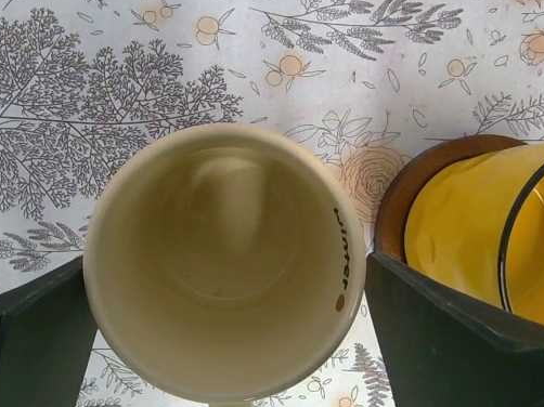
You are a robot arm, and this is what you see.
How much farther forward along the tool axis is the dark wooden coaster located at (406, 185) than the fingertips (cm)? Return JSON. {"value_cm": 6.4}
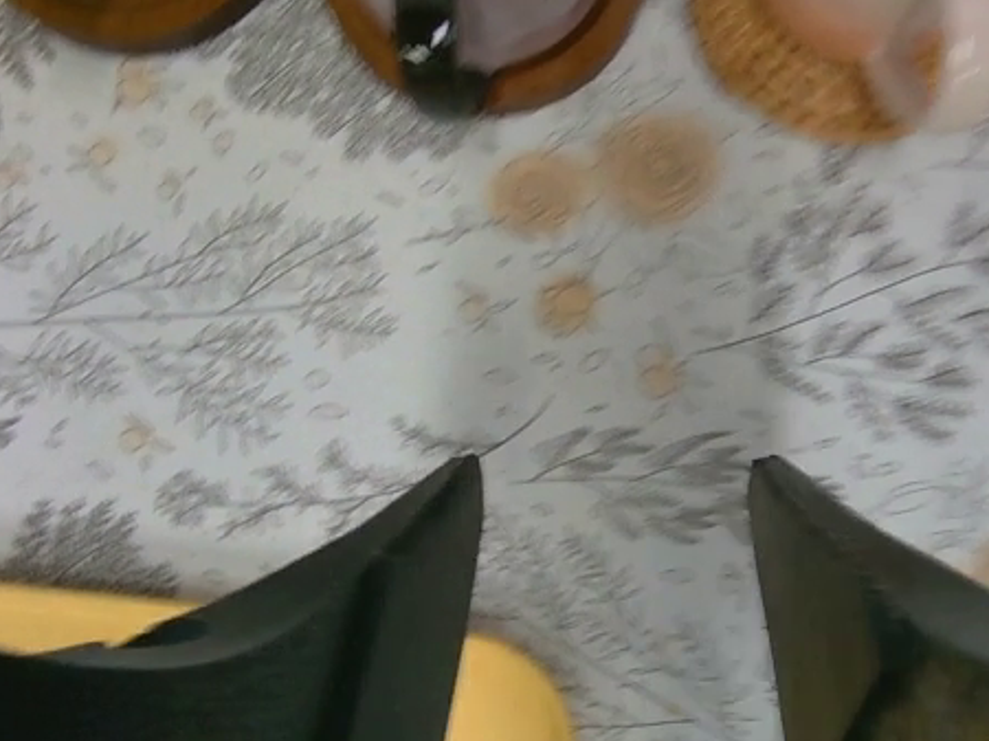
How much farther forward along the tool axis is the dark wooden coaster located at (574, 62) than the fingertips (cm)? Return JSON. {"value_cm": 17.3}
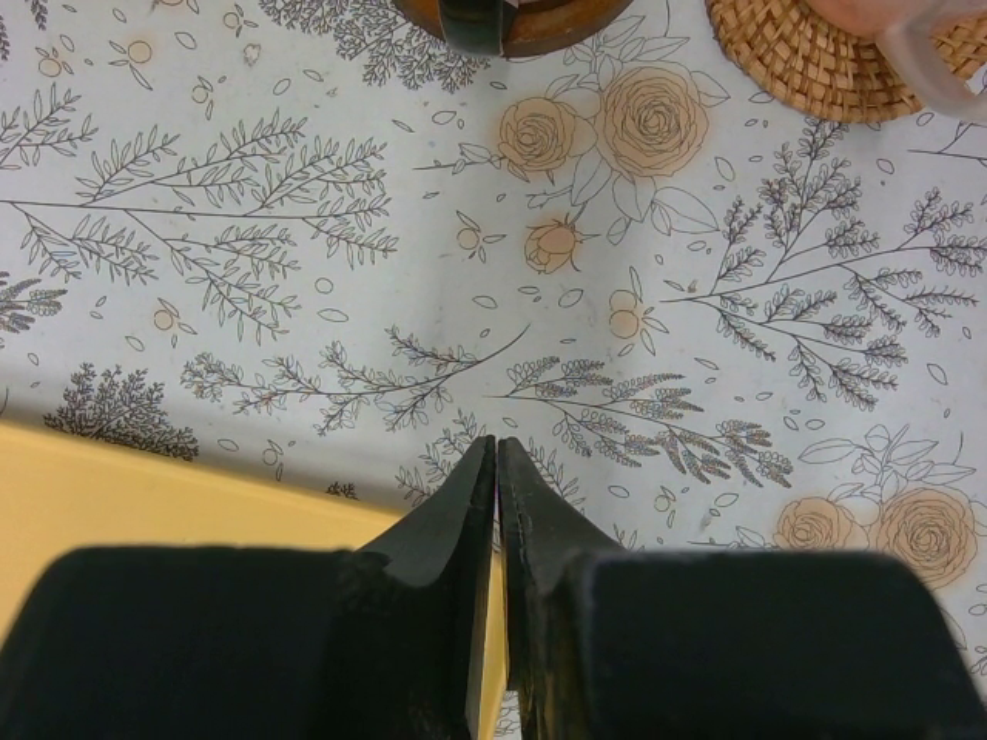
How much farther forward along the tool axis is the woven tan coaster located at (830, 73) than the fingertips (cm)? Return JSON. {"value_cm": 13.0}
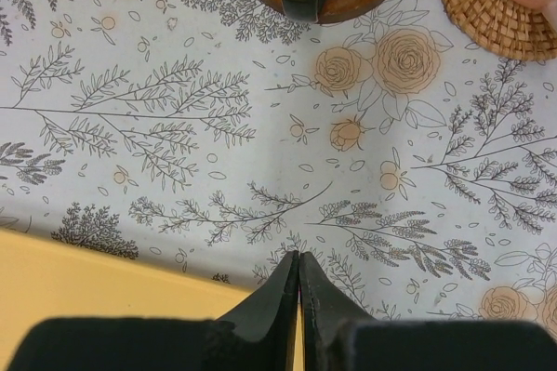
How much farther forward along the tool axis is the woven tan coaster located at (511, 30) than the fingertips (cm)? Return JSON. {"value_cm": 13.1}
